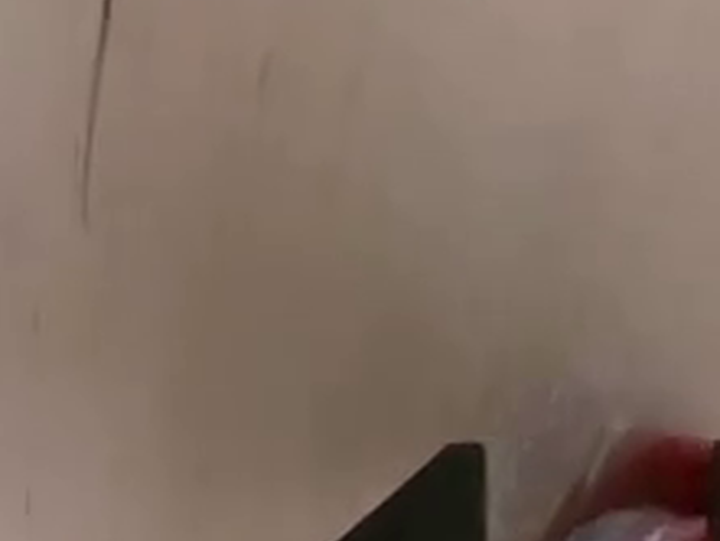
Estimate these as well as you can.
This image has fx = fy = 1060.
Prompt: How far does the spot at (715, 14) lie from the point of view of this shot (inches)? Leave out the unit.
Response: 4.1

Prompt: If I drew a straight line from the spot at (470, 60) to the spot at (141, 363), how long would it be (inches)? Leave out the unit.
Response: 1.7

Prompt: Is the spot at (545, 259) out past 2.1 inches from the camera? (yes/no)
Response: Yes.

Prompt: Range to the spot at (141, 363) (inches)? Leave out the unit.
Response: 4.3

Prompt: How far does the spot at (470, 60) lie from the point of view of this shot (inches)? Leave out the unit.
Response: 4.1

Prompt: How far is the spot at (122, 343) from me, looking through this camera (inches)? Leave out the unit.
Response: 4.2

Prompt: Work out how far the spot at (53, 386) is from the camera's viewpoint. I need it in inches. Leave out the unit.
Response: 4.3

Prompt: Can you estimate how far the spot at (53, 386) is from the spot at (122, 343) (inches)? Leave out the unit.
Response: 0.3

